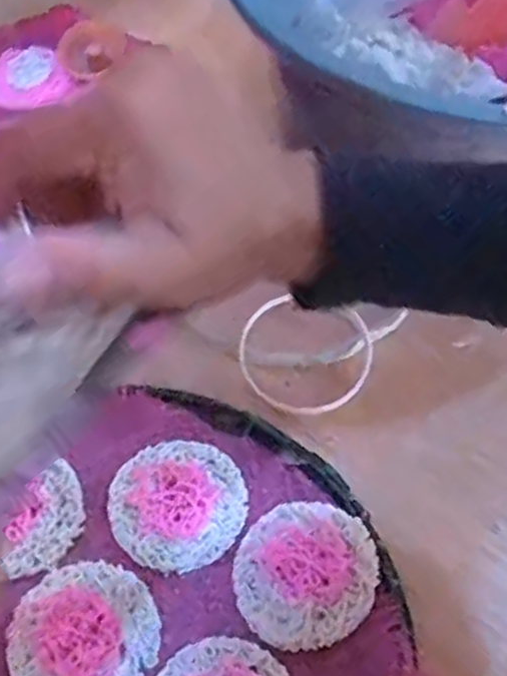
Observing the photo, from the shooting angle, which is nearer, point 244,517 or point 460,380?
point 244,517

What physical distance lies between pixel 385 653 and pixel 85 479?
202 millimetres

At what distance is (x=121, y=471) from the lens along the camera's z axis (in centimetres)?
46.2

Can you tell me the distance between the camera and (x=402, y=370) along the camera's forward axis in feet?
1.66

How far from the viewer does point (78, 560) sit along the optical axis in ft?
1.43

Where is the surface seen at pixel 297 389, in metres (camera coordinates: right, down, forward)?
(0.030, 0.034, 0.501)

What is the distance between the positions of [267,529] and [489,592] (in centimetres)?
13.4

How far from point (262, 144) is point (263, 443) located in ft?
0.85

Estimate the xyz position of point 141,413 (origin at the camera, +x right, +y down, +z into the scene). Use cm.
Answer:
(-7.2, 4.8, 48.5)

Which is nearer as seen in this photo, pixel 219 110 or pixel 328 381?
pixel 219 110

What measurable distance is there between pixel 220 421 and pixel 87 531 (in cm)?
10.3

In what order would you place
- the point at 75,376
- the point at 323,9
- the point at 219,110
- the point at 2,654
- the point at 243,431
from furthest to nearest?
the point at 323,9 → the point at 243,431 → the point at 2,654 → the point at 219,110 → the point at 75,376

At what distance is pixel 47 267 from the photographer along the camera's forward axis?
0.634 ft

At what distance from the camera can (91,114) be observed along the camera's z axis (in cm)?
21.4

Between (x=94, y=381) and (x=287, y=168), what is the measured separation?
286 millimetres

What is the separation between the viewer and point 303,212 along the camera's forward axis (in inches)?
10.18

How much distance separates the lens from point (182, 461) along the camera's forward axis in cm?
46.3

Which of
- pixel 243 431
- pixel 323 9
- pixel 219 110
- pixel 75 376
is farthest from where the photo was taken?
pixel 323 9

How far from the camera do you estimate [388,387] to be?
0.50 meters

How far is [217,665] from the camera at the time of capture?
39.9 centimetres

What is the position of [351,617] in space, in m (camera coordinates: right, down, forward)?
(0.054, 0.153, 0.408)

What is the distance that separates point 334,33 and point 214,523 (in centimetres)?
38.2

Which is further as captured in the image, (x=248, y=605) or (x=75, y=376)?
(x=248, y=605)
